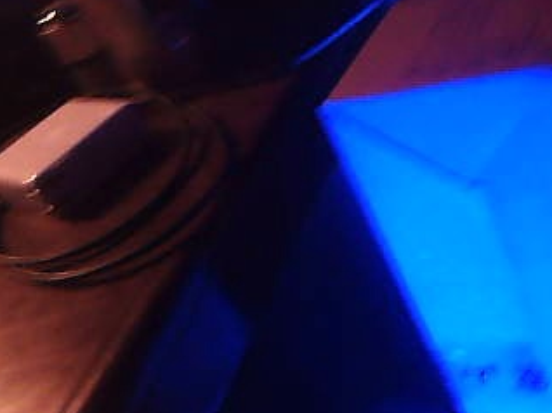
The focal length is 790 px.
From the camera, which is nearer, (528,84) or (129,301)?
(528,84)

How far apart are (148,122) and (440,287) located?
0.740ft

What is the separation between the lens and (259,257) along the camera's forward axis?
416mm

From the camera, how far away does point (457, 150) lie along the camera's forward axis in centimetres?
34.8

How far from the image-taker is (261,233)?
420 mm

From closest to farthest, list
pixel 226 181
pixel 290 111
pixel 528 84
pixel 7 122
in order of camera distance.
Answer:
pixel 528 84 < pixel 226 181 < pixel 290 111 < pixel 7 122

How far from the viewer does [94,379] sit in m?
0.330

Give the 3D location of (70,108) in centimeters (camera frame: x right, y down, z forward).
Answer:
(-13.0, -6.2, 53.5)

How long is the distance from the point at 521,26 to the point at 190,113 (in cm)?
23.4

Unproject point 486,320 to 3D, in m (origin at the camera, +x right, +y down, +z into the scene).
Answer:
(0.112, 0.060, 0.407)

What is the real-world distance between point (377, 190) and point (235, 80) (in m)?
0.176

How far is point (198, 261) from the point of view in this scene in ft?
1.246

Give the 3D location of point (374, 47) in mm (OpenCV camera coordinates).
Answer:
(49, -78, 395)

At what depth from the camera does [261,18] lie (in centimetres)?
59.7

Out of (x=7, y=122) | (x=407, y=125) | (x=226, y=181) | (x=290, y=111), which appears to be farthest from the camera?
(x=7, y=122)

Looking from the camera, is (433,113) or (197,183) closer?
(433,113)

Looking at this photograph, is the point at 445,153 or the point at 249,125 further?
the point at 249,125

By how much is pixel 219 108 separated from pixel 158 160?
0.053 metres

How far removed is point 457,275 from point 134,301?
0.160 m

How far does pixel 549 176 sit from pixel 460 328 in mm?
119

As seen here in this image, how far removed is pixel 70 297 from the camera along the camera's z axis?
0.396 metres

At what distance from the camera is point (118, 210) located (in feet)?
1.473

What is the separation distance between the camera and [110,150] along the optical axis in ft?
1.591
